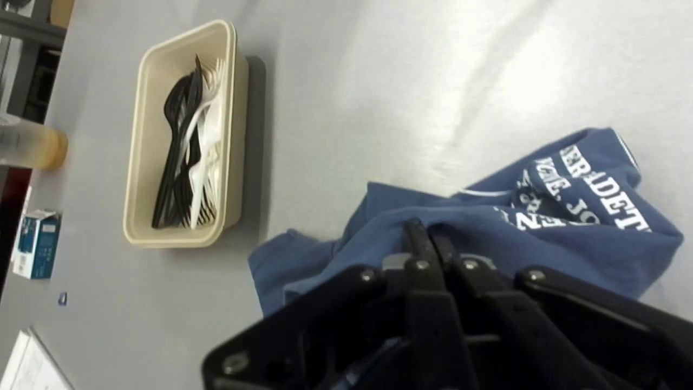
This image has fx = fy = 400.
Taking depth into account, point (328, 129) and point (316, 99) are 3.5cm apart.
The depth of the translucent container near (26, 144) exceeds that of the beige tray near (151, 119) by 12.5cm.
The camera is separated from point (30, 352) by 57.4cm.
Seen from the camera, of point (395, 153) and point (564, 134) the further one is point (395, 153).
The image puts point (38, 81) at a depth of 81.5cm.
The camera is separated from point (553, 86) by 26.9cm.
